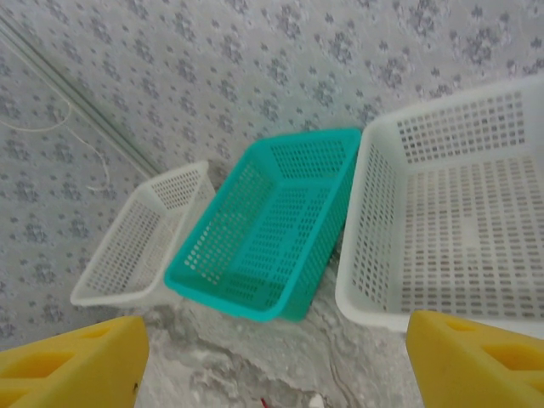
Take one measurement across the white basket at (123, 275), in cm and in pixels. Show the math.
Real span ≈ 35.3 cm
Edges: (119, 306), (204, 161)
Span in the image = √((204 − 119)² + (306 − 161)²) = 168 px
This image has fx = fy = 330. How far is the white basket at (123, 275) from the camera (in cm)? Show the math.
Depth = focal length × real span / span in the image = 330 × 35.3 / 168 = 69.3 cm
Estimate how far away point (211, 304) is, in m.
0.465
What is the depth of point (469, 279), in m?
0.405
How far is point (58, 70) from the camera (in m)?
0.723
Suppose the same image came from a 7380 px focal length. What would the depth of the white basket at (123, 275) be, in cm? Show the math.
Depth = focal length × real span / span in the image = 7380 × 35.3 / 168 = 1550.7 cm
